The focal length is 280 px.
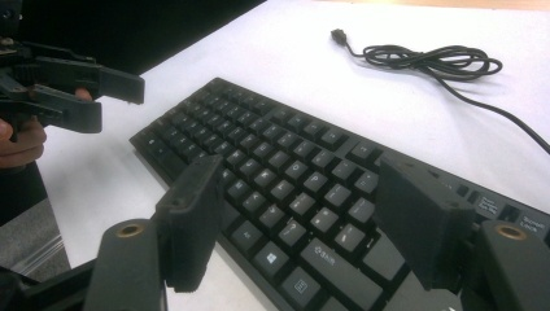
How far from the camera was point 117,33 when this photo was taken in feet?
1.63

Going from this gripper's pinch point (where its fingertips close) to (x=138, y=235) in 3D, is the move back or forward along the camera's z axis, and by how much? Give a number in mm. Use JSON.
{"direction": "back", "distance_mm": 50}

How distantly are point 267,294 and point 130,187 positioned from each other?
18.6 centimetres

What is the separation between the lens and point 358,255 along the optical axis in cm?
15.4

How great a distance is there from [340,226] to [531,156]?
0.14 m

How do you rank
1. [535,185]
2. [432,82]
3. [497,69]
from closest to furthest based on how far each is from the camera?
[535,185], [497,69], [432,82]

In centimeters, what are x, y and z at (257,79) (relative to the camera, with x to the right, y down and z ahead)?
(-2.2, -9.6, 35.9)

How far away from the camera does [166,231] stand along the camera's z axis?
0.220 feet

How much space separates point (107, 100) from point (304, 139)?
1.145 ft

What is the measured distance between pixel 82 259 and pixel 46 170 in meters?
0.17

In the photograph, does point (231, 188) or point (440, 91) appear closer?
point (231, 188)

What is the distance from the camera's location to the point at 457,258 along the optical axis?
0.215ft

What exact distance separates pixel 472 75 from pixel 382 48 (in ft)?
0.33

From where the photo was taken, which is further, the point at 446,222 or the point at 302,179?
the point at 302,179

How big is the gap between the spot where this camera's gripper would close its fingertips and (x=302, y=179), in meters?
0.09

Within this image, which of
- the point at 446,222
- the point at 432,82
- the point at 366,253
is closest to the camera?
the point at 446,222

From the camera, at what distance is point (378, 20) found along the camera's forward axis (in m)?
0.40

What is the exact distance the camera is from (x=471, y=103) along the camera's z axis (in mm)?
218

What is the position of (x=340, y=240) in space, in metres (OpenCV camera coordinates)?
(0.038, 0.049, 0.161)

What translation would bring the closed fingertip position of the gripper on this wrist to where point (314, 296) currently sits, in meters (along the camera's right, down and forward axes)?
(0.012, 0.066, 0.033)

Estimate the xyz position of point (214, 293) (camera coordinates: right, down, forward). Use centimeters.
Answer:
(-3.8, 8.8, 17.9)

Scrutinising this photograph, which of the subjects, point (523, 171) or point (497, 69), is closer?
point (523, 171)

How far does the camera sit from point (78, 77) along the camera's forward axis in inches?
9.61

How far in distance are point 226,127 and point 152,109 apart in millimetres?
162

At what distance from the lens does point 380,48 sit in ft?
1.04

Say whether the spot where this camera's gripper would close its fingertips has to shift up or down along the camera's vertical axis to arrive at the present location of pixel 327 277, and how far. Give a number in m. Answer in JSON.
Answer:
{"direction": "down", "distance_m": 0.059}

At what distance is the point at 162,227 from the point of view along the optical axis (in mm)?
67
